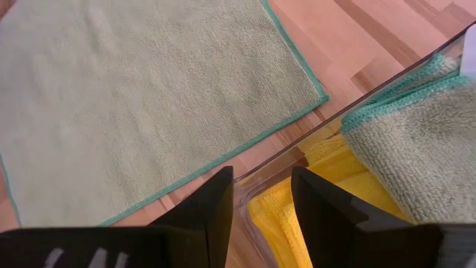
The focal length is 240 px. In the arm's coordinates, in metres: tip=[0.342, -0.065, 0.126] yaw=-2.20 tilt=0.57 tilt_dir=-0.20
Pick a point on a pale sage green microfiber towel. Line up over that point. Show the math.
Pale sage green microfiber towel: pixel (151, 84)
Spot straight below the gripper: (287, 174)
Offset right in the picture ≈ -0.155 m
Offset up in the picture ≈ 0.105 m
Picture right, in the arm's axes = (cos(yaw), sin(yaw)) = (cos(-2.20), sin(-2.20)) = (-0.589, -0.808)
Picture up, in the arm's axes = (-sin(yaw), cos(yaw)) = (0.808, -0.589)
Move = offset right × picture right + offset up × picture up = -0.155 × (-0.589, -0.808) + 0.105 × (0.808, -0.589) = (0.176, 0.063) m
Goal = tip + move = (0.342, -0.065) + (0.176, 0.063) = (0.518, -0.002) m
Length of the move = √(0.176² + 0.063²) = 0.187 m
Lined up before the move (within 0.02 m)? 0.187 ≥ 0.02, so no
